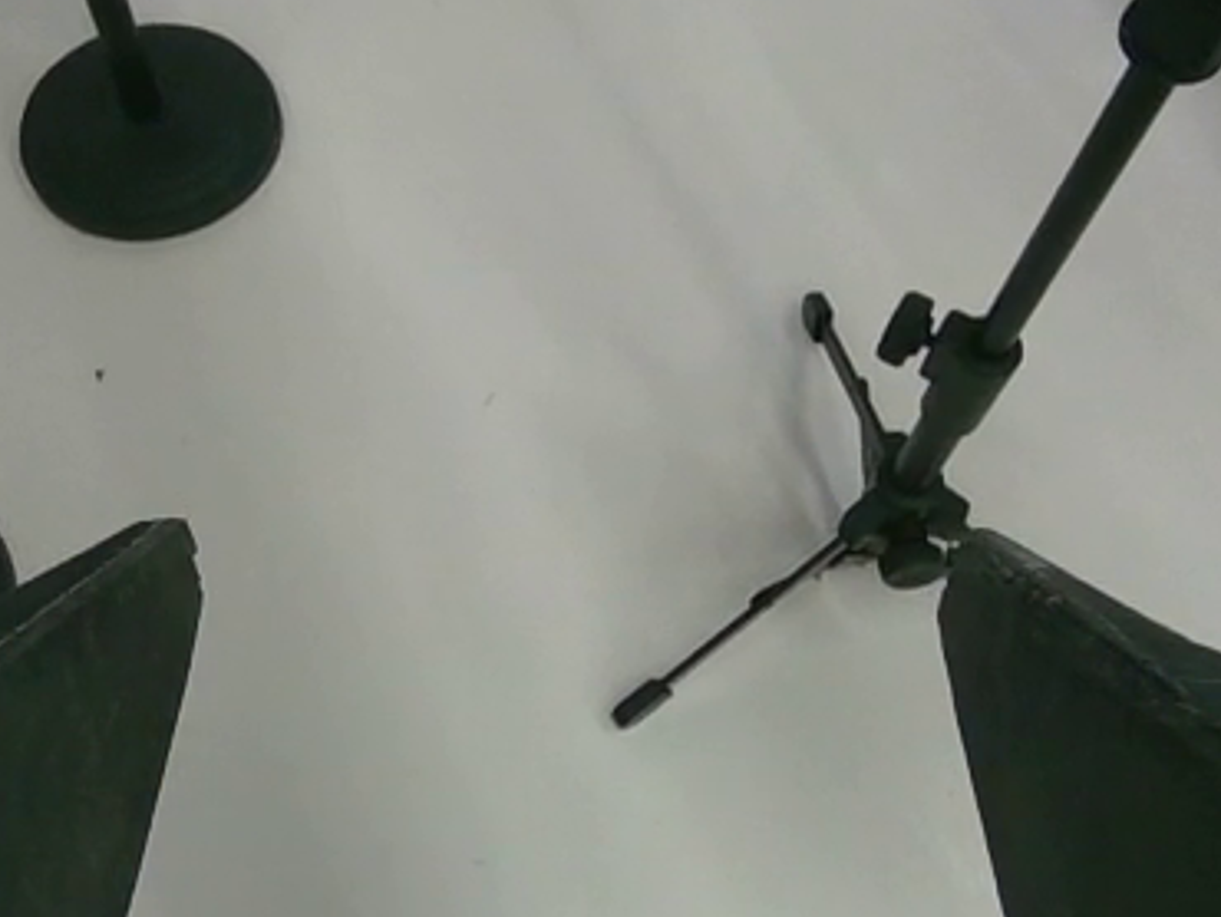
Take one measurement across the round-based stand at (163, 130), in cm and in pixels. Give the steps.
Real span ≈ 11.2 cm
Edges: (23, 165), (276, 102)
Span in the image = √((276 − 23)² + (165 − 102)²) = 261 px
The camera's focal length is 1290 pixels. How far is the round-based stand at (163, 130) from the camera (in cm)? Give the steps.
Depth = focal length × real span ÷ span in the image = 1290 × 11.2 ÷ 261 = 55.4 cm
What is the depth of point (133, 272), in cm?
54.5
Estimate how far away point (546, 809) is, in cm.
44.3
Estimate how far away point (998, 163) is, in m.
0.578
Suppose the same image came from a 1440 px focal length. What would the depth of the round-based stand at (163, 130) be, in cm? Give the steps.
Depth = focal length × real span ÷ span in the image = 1440 × 11.2 ÷ 261 = 61.8 cm
